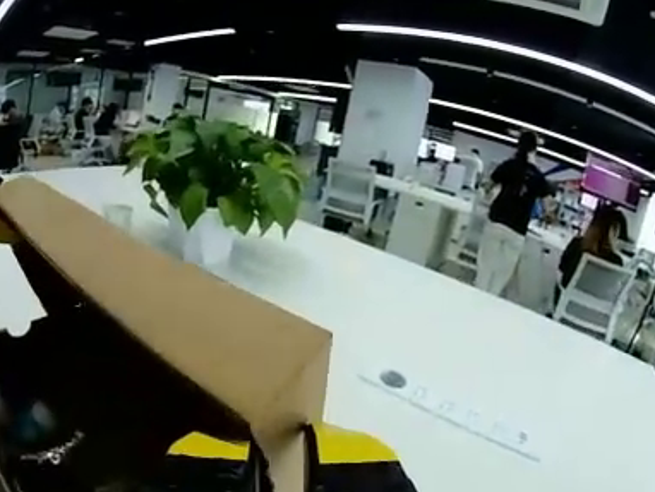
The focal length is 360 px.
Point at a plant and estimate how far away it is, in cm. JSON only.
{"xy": [208, 163], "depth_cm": 61.0}
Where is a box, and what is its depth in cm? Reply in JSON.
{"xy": [114, 386], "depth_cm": 28.3}
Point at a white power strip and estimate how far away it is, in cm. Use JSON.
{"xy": [395, 384], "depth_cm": 46.3}
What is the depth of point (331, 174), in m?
3.360
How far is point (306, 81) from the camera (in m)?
5.330
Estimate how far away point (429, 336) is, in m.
0.609
